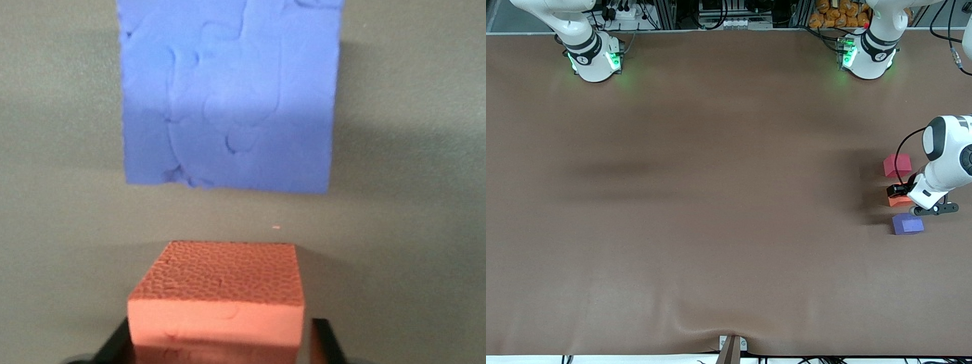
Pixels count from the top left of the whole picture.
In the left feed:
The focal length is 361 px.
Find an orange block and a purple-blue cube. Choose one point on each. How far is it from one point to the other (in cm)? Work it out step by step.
Orange block: pixel (217, 303), depth ≈ 12.0 cm
Purple-blue cube: pixel (228, 81), depth ≈ 10.1 cm
Gap across the image ≈ 6.8 cm
Depth gap = 12.0 - 10.1 = 1.9 cm
Distance = sqrt(gap across the image^2 + depth gap^2) = sqrt(6.8^2 + 1.9^2) = 7.1 cm
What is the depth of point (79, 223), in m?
0.175
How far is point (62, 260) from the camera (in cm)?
18.0
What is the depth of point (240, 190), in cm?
16.8
